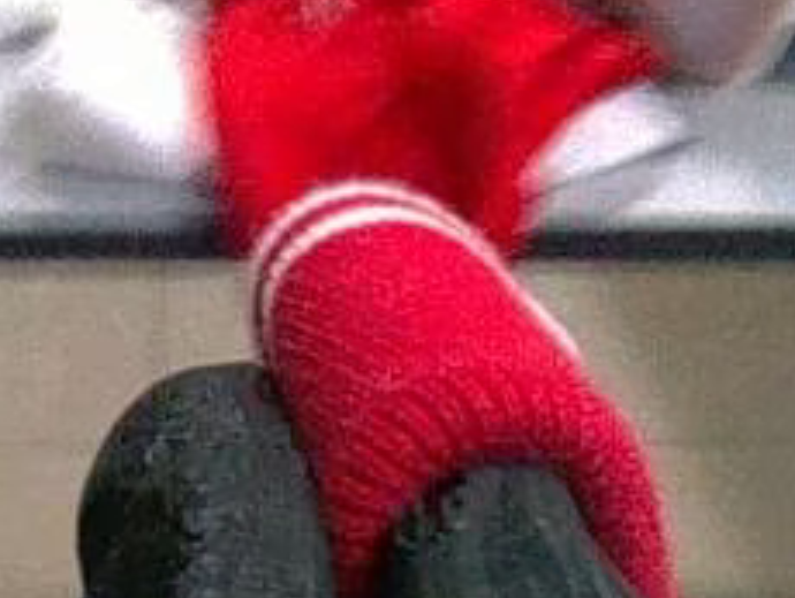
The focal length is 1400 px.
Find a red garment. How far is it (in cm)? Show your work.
Position in the image: (426, 63)
Endpoints: (211, 91), (587, 101)
Span in pixels = √((587 − 211)² + (101 − 91)²) = 376 px
Real span ≈ 10.5 cm
Distance = focal length × real span / span in pixels = 1400 × 10.5 / 376 = 39.1 cm
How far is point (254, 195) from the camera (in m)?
0.344
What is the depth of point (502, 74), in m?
0.355
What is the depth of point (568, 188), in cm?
38.0
